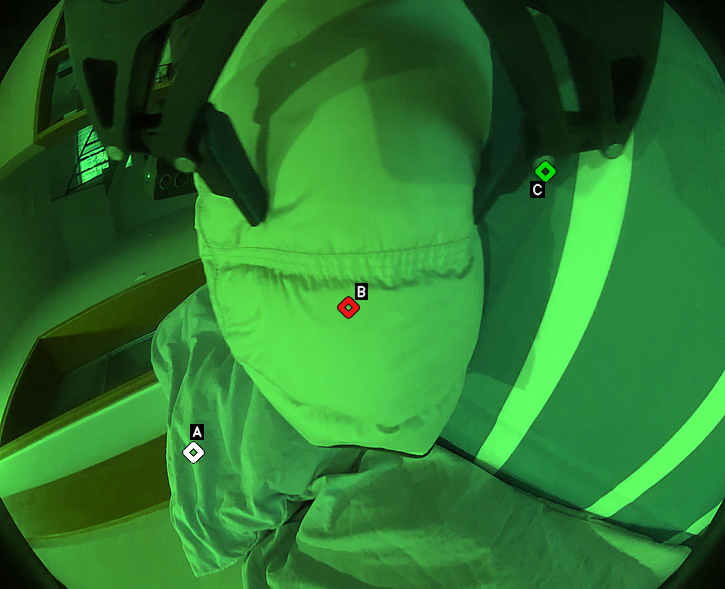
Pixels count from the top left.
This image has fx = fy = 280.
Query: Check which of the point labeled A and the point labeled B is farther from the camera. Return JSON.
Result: {"answer": "point labeled A"}
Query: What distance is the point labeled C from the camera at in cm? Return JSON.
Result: {"answer_cm": 10.9}
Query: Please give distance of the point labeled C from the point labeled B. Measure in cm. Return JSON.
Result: {"answer_cm": 11.9}
